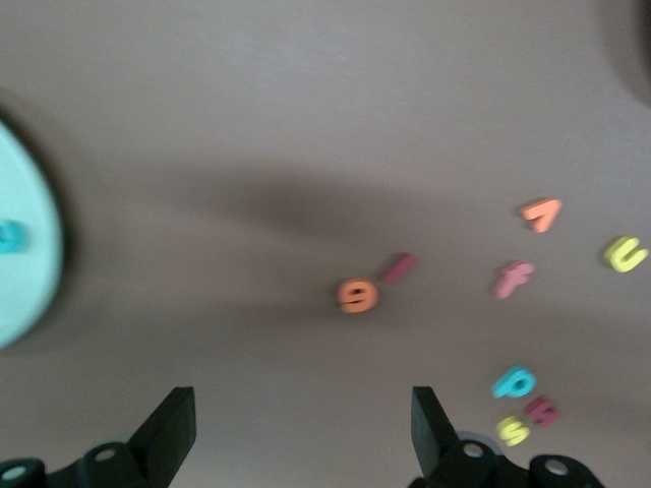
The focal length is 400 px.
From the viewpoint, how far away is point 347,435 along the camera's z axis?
1.129ft

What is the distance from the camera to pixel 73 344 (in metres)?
0.296

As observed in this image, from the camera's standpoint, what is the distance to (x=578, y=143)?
27.9 cm

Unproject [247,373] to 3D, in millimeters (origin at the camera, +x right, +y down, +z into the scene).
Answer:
(-65, 101, 317)

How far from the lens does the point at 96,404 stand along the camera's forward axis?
31.5 centimetres

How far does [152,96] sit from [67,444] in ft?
0.953

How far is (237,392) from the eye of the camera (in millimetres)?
321

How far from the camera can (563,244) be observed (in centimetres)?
30.3

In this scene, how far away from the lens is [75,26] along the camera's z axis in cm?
23.3

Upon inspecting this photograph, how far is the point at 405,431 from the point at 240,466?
0.149m

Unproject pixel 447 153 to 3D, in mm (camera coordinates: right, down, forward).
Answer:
(82, -67, 274)

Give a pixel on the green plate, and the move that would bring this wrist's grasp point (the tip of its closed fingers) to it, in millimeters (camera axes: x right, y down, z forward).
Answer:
(25, 295), offset (-196, -30, 102)

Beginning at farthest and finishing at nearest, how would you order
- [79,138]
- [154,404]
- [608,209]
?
[154,404] → [608,209] → [79,138]

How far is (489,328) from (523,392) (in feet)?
0.232

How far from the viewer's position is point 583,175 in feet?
0.940

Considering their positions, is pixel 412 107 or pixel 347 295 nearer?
pixel 412 107

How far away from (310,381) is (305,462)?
0.085 metres

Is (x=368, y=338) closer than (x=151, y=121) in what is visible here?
No
